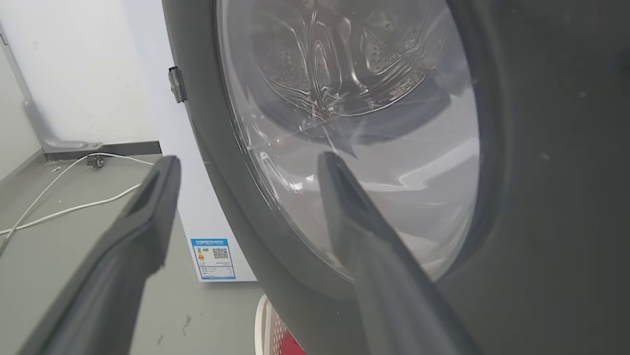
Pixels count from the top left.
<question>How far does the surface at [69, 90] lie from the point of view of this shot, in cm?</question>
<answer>102.3 centimetres</answer>
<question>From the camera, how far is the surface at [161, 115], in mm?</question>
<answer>476 millimetres</answer>
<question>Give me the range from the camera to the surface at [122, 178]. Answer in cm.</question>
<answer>106.7 centimetres</answer>
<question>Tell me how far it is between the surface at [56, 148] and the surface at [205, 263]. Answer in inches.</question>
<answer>34.2 inches</answer>
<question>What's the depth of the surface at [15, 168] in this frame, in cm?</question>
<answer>99.3 centimetres</answer>
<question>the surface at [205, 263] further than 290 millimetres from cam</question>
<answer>yes</answer>
